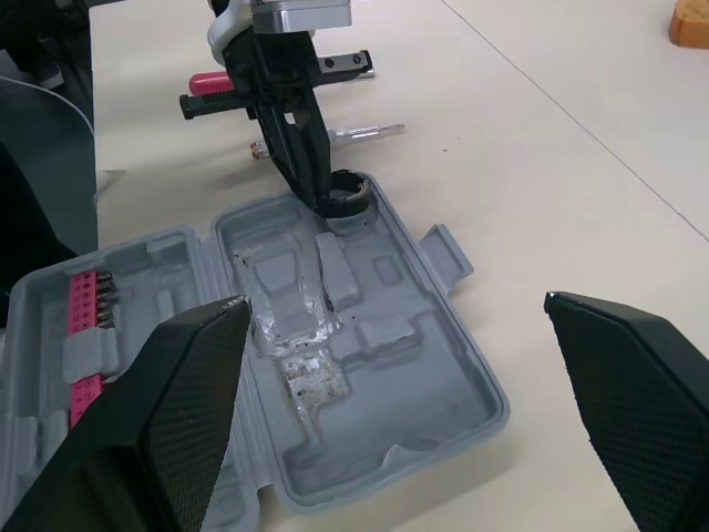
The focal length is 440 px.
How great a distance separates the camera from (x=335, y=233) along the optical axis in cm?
29.8

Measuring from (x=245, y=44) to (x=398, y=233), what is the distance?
0.147m

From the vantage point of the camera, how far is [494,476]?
22.1 cm

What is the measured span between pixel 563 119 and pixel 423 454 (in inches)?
12.97

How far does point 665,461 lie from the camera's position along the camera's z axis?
0.210 ft

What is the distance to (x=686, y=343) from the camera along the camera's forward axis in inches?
2.68

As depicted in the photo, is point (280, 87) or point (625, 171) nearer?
point (280, 87)

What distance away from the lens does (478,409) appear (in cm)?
22.9

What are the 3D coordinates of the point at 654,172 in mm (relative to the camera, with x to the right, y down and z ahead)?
(241, -75, 348)

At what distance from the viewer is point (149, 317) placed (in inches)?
10.65

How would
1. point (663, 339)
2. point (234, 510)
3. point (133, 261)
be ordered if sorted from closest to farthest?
point (663, 339) < point (234, 510) < point (133, 261)

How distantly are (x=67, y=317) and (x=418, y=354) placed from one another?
222 mm

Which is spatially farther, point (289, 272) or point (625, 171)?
point (625, 171)

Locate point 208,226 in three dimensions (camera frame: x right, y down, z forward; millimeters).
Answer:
(-111, -29, 328)

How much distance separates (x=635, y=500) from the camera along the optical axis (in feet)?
0.234

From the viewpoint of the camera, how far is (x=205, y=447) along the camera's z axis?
0.073 metres

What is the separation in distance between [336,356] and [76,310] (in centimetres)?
16.3

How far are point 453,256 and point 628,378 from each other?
0.674 feet

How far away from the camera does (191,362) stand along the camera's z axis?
2.68 inches

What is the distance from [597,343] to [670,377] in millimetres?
18

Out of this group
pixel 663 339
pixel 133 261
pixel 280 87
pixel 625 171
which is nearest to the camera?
pixel 663 339

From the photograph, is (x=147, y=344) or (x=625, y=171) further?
(x=625, y=171)

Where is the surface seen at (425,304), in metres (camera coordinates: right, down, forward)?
(0.043, 0.024, 0.265)
